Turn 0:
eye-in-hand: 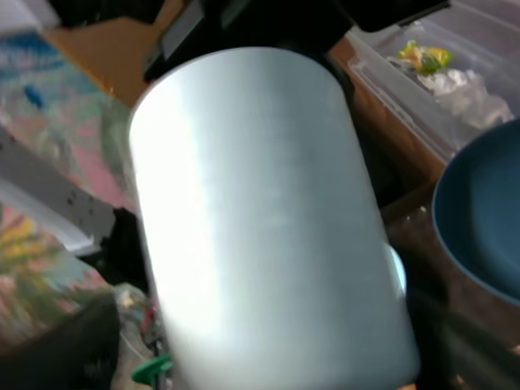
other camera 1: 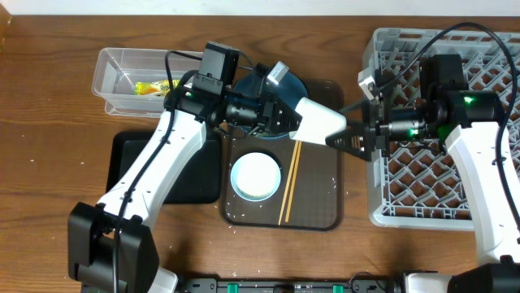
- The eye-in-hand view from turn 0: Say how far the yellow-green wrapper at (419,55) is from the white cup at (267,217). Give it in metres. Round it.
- 0.51 m.
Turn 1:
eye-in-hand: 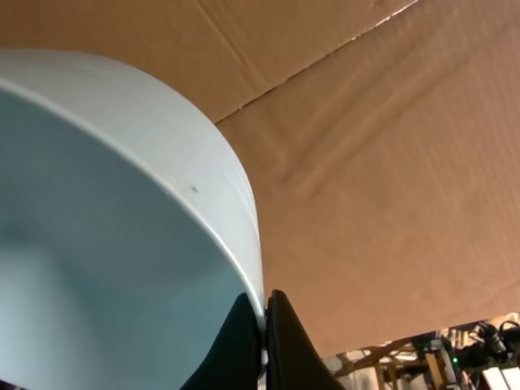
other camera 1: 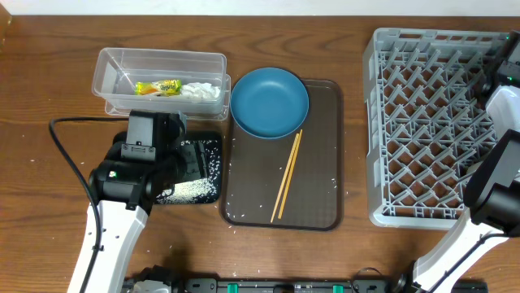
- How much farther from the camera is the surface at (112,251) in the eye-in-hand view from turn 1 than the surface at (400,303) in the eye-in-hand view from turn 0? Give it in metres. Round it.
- 0.07 m.
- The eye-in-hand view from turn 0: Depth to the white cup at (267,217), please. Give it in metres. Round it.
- 0.07 m.
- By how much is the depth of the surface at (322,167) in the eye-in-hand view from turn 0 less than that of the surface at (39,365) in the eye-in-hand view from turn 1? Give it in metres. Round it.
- 0.05 m.
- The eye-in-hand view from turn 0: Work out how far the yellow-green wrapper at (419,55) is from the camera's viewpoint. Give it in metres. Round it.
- 0.49 m.
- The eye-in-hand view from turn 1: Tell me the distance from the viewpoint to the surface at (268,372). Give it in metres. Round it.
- 0.06 m.
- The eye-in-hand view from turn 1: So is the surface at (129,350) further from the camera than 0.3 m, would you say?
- No.
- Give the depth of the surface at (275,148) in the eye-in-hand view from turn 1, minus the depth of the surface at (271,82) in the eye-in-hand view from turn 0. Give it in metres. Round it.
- 0.21 m.
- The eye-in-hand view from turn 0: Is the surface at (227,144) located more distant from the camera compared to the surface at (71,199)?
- No.
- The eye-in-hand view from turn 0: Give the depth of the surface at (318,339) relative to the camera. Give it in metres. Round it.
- 0.06 m.
